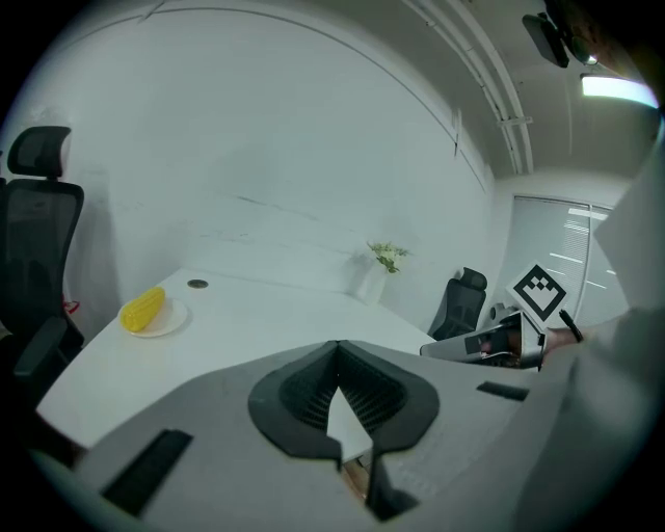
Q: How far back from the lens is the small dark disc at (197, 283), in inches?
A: Approximately 16.8 in
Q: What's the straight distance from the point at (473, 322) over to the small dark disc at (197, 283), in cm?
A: Approximately 223.1 cm
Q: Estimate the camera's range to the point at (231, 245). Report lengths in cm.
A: Approximately 54.7 cm
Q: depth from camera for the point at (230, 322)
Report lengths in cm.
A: Approximately 32.0 cm
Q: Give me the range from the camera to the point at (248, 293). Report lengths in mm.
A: Approximately 496 mm
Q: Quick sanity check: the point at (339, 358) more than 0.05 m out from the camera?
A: Yes
